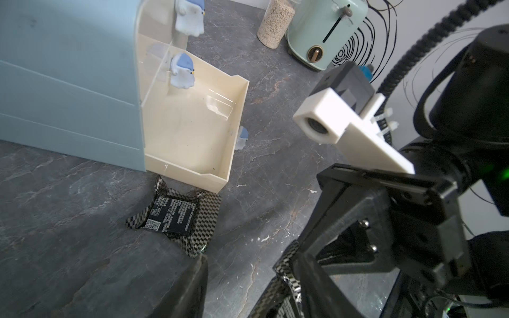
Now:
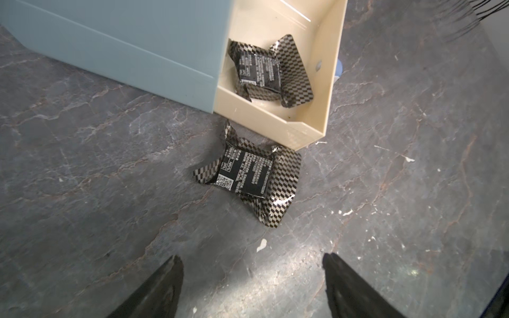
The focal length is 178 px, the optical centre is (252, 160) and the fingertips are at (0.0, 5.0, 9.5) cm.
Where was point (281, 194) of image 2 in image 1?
[203, 229]
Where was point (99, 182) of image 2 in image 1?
[33, 239]
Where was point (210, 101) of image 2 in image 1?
[142, 163]
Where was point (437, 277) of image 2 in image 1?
[344, 282]
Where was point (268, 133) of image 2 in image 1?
[193, 183]
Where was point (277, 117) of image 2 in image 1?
[193, 172]
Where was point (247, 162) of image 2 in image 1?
[173, 206]
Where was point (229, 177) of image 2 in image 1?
[157, 220]
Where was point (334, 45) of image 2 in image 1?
[238, 119]
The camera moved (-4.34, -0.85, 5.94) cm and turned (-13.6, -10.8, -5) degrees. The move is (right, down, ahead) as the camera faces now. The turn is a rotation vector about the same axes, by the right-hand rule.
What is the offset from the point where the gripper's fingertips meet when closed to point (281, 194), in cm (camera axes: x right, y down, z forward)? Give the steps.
Same point in image 1: (203, 229)
Lens distortion: small
With the camera's turn undone = (203, 229) rotated by (13.6, 10.8, 5) degrees = (236, 180)
Parallax in x = 236 - 281 = -45 px
Pixels from centre = 236 - 252 = -16 px
Depth = (focal length * move right - pixels from centre * move ahead) / parallax = (178 * (-4.34) - (-16) * 5.94) / (-45) = (-772.52 - (-95.04)) / (-45) = -677.48 / (-45) = 15.1 cm
Right of the camera: about 2.4 cm
Down from the camera: about 2.7 cm
From the fingertips = (right, down, depth) - fingertips = (2.4, 2.7, 15.1) - (0.0, 5.0, 9.5) = (2.4, -2.3, 5.6) cm
If I closed now, would that point be between the fingertips? no
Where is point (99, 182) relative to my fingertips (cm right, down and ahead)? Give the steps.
Same point in image 1: (33, 239)
Lens distortion: small, but non-square pixels can throw off triangulation
Estimated depth: about 12.8 cm
Right of the camera: about -11.0 cm
Down from the camera: about 1.4 cm
From the fingertips = (right, down, depth) - fingertips = (-11.0, 1.4, 12.8) - (0.0, 5.0, 9.5) = (-11.0, -3.6, 3.3) cm
If I closed now, would that point be between the fingertips? no
